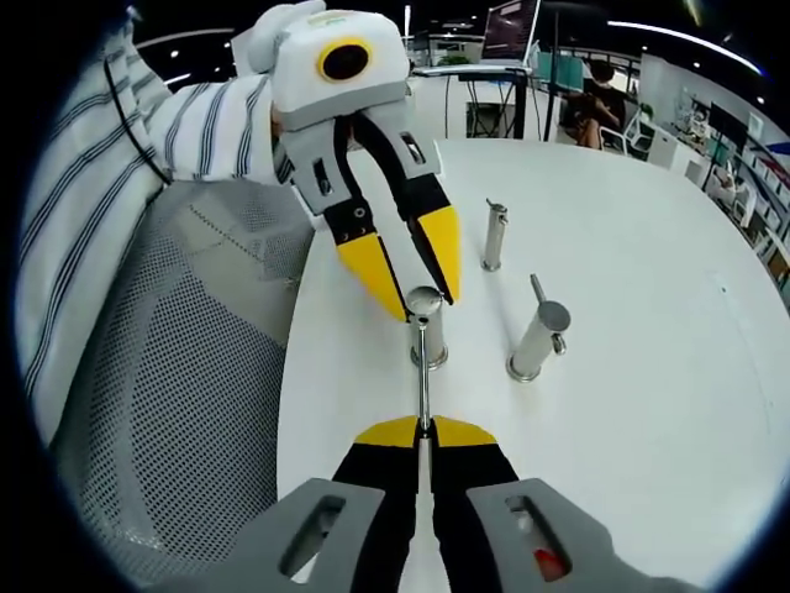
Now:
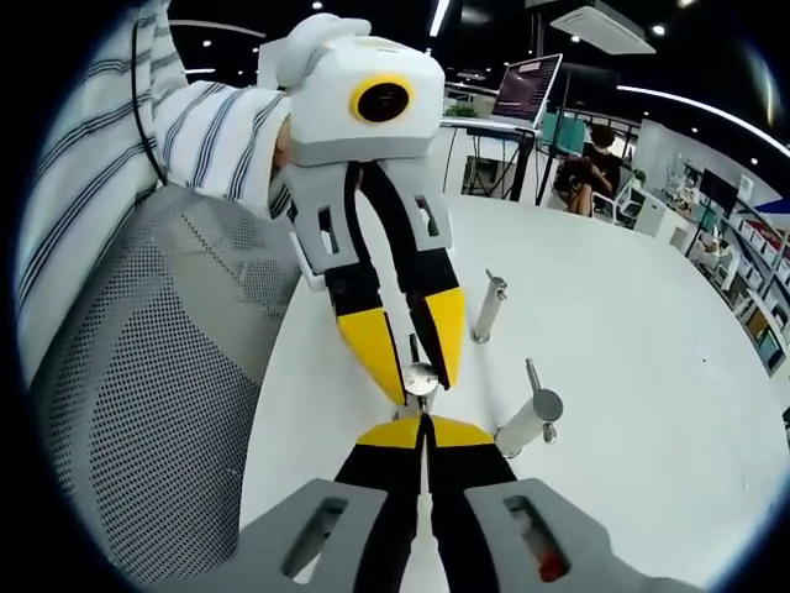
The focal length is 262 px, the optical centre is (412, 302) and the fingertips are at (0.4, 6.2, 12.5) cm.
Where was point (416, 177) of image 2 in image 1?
[398, 117]
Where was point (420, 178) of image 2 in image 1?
[402, 117]
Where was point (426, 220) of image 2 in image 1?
[413, 152]
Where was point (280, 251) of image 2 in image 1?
[293, 221]
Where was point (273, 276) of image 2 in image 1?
[290, 246]
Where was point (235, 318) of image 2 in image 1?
[258, 291]
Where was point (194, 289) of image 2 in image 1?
[214, 270]
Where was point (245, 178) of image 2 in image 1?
[248, 155]
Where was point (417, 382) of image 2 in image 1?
[421, 304]
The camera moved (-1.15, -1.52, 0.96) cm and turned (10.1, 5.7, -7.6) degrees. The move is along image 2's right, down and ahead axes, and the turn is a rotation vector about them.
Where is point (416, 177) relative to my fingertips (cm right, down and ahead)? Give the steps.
Same point in image 1: (398, 117)
Lens distortion: large, but it mostly cancels out here
Corrected for the turn = (398, 117) rotated by (-10.1, -5.7, 7.6) degrees = (394, 176)
Parallax in x = 394 - 416 = -22 px
Pixels from centre = 394 - 412 = -18 px
Depth = (focal length * move right - pixels from centre * move ahead) / parallax = (262 * (-1.15) - (-18) * 0.96) / (-22) = (-301.3 - (-17.28)) / (-22) = -284.02 / (-22) = 12.9 cm
Right of the camera ≈ 0.2 cm
Down from the camera ≈ -6.7 cm
From the fingertips = (right, down, depth) - fingertips = (0.2, -6.7, 12.9) - (0.4, 6.2, 12.5) = (-0.2, -12.9, 0.4) cm
Between the fingers? no
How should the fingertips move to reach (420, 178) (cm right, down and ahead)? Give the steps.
Same point in image 1: (402, 117)
Lens distortion: too large to triangulate
Depth by eye ≈ 13.5 cm
Right of the camera ≈ 0.4 cm
Down from the camera ≈ -6.9 cm
From the fingertips = (right, down, depth) - fingertips = (0.4, -6.9, 13.5) - (0.4, 6.2, 12.5) = (0.0, -13.1, 1.0) cm
Between the fingers? no
